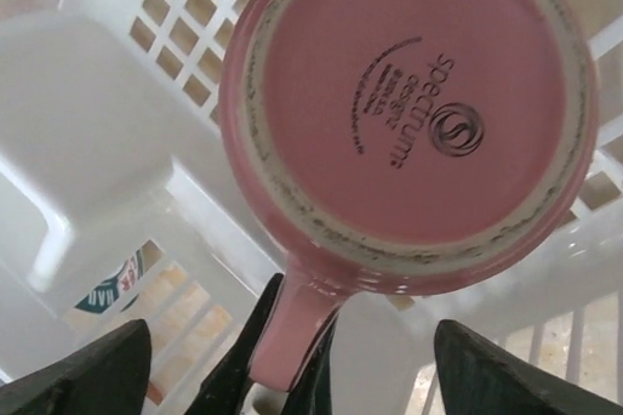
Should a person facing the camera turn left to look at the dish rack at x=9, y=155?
No.
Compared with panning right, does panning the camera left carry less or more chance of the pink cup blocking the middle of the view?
Less.
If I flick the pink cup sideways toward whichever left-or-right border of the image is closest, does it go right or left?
Right.
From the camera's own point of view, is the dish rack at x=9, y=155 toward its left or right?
Left.
